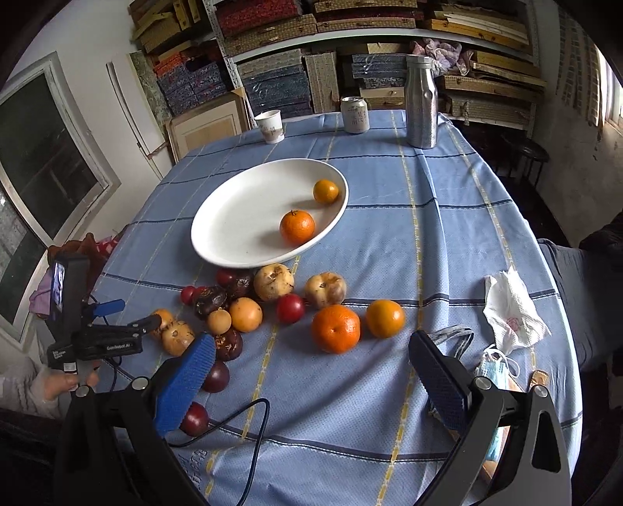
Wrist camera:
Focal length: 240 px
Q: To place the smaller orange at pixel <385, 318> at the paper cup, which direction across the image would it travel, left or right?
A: left
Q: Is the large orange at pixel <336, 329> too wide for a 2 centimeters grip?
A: yes
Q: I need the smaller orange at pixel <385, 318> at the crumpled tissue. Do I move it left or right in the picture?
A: right
